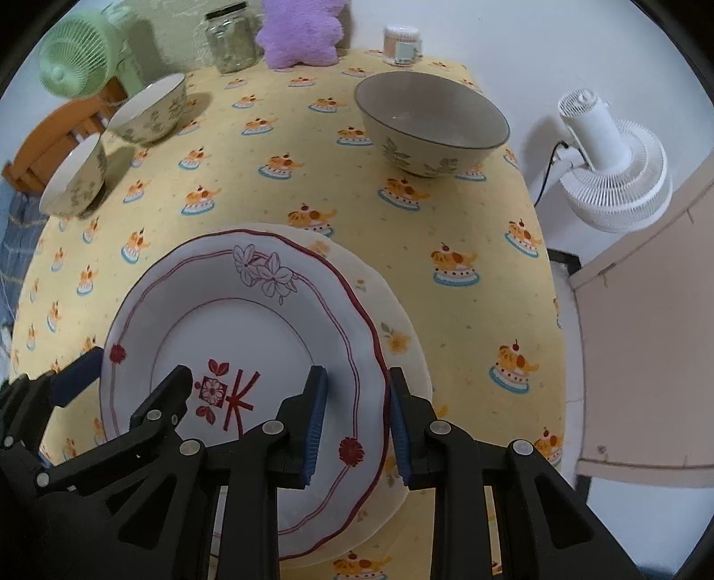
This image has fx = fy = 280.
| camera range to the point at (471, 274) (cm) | 19.3 |
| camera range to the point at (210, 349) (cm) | 14.0 |
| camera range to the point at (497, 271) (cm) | 19.4 |
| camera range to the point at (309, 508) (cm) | 9.9 |
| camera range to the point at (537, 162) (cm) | 53.6 |
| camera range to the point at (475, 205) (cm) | 21.4 |
